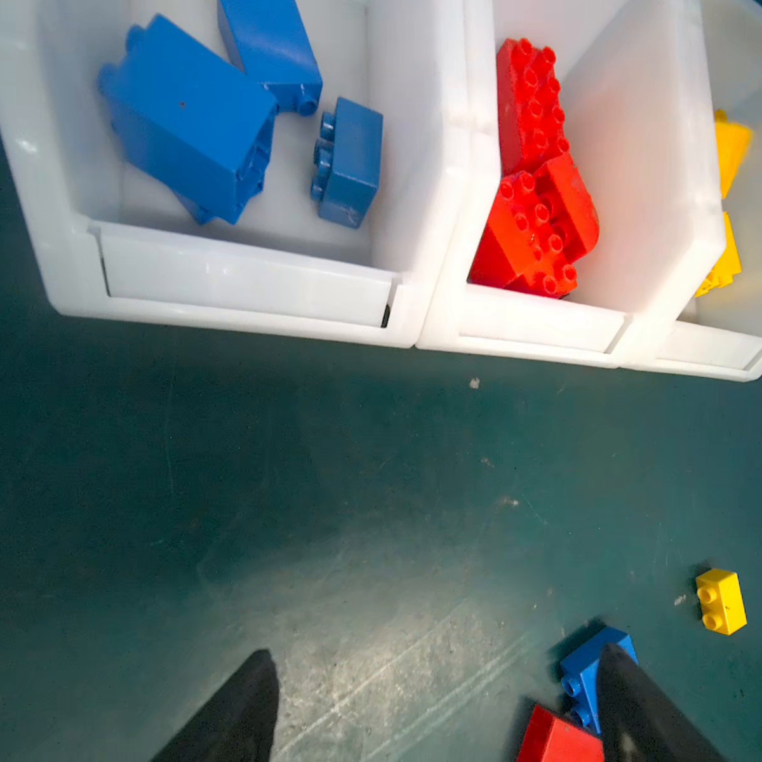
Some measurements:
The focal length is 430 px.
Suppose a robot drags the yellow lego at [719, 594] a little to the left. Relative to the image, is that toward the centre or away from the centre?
toward the centre
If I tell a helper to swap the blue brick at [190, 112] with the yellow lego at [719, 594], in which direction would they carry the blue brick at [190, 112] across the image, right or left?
right
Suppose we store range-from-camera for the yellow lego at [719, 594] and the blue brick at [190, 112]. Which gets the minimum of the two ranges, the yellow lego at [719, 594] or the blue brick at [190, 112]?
the blue brick
